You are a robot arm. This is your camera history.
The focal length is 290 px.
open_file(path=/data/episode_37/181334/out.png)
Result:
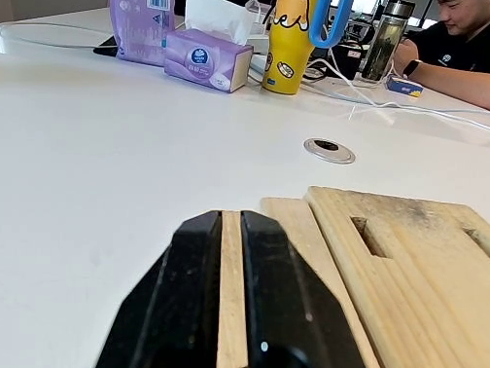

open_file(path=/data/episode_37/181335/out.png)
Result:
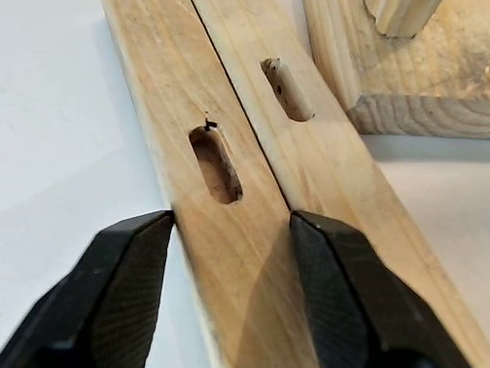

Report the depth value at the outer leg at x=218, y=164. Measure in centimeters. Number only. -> 10.4
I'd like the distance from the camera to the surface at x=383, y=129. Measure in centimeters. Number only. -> 13.2
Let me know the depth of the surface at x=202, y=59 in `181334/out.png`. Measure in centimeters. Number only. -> 46.7
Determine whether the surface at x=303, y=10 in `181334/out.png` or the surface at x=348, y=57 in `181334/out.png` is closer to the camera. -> surface at x=303, y=10 in `181334/out.png`
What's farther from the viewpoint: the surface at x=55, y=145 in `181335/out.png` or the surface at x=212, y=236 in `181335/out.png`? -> surface at x=55, y=145 in `181335/out.png`
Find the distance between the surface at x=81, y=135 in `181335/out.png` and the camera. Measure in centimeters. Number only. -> 12.2
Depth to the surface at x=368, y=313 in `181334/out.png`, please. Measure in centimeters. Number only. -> 13.9
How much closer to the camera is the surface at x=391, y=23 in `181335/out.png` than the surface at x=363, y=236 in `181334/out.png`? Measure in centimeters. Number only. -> 8.1
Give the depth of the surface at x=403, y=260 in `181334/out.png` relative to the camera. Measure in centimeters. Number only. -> 17.4
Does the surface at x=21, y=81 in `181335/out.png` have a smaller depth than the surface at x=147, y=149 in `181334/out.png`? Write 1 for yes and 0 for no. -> 1
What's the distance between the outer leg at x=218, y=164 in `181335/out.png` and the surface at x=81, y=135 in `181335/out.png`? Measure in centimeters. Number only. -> 6.4
